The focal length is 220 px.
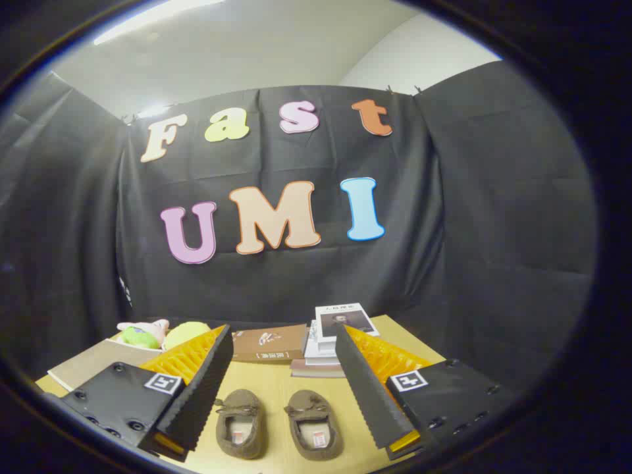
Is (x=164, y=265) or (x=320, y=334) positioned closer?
(x=320, y=334)

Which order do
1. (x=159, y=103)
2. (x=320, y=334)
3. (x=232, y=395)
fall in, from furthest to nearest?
1. (x=159, y=103)
2. (x=320, y=334)
3. (x=232, y=395)

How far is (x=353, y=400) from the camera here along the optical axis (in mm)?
341

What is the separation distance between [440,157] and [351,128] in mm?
486

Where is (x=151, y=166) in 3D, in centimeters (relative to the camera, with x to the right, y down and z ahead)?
(-84.1, -44.5, 82.7)

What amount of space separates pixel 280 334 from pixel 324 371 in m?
0.22

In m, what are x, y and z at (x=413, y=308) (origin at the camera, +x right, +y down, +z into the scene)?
(0.492, 0.393, 0.940)

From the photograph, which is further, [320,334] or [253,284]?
[253,284]

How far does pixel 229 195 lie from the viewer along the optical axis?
2.831 ft

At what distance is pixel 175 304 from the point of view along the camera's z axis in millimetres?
846

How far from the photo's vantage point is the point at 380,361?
0.09 meters

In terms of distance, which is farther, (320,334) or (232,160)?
(232,160)

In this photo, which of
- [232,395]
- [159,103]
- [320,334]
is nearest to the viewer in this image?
[232,395]

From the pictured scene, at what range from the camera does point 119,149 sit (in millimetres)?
719

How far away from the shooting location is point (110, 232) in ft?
2.39

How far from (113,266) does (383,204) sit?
1391 millimetres

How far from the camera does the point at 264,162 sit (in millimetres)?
873

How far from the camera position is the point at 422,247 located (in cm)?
91.6

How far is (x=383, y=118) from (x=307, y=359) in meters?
1.19

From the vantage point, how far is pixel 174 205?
84.4 cm

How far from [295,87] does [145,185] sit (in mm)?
987

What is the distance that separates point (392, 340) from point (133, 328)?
0.91 meters

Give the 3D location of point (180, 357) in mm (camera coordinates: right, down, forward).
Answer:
(-68, 73, 79)
